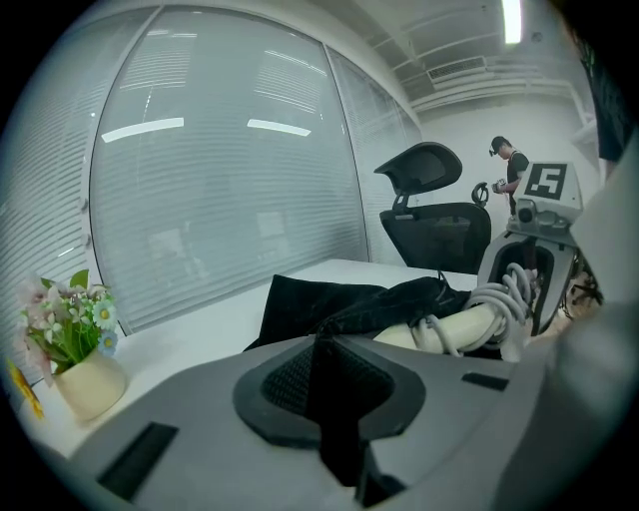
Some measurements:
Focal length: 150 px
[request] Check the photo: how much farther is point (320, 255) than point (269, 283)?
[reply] 16.3 cm
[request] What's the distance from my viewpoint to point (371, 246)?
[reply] 87.4 cm
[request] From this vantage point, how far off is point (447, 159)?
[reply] 32.2 cm
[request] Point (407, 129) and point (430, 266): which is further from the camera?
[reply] Point (407, 129)
